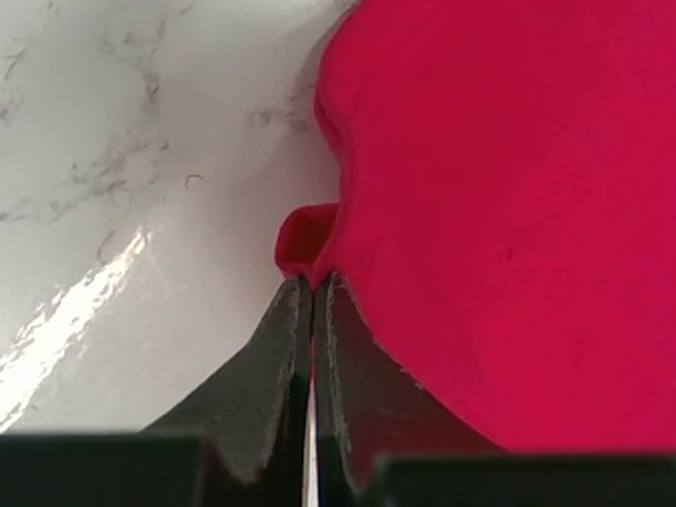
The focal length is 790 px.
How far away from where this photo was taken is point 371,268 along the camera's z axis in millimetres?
218

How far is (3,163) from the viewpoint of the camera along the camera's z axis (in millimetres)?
169

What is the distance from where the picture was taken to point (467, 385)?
25.2 cm

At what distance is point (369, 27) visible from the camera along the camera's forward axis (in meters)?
0.199

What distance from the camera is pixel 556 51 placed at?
230 millimetres

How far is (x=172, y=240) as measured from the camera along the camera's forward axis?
0.631 ft

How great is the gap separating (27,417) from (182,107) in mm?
82

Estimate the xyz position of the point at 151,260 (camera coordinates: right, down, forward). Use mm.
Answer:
(-45, 2, 191)

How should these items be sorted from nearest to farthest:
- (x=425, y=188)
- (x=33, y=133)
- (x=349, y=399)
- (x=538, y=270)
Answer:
(x=349, y=399) → (x=33, y=133) → (x=425, y=188) → (x=538, y=270)

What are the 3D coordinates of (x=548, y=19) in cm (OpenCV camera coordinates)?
(6.1, -6.8, 22.6)

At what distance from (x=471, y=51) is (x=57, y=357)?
0.442ft

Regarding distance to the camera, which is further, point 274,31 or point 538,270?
point 538,270

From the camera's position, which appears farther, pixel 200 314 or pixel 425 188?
pixel 425 188

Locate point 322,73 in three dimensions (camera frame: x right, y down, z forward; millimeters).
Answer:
(-4, -45, 195)

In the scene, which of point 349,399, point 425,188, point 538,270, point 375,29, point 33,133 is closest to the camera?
point 349,399

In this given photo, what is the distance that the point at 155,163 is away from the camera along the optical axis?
18.5cm

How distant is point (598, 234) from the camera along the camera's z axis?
0.261 meters

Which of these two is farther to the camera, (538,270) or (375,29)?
(538,270)

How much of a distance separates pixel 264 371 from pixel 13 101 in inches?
4.04

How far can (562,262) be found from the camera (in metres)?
0.257

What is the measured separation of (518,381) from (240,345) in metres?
0.101

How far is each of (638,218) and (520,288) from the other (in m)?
0.052
